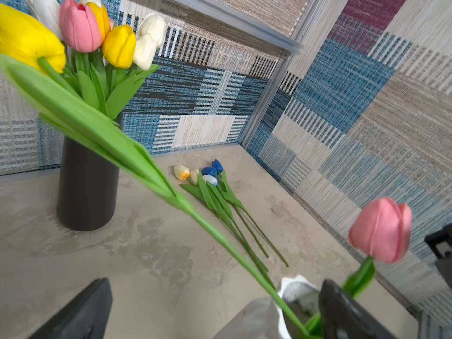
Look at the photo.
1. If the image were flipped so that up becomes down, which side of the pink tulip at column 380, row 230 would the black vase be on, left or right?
left
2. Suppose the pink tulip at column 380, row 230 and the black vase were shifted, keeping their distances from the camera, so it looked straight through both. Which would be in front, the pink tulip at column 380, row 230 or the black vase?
the pink tulip
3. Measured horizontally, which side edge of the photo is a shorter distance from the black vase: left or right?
left
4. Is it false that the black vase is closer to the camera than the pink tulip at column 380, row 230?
yes
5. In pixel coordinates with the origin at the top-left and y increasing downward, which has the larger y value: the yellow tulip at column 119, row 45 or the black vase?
the black vase
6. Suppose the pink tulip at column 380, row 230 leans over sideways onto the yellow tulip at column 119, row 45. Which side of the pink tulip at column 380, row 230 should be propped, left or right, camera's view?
left
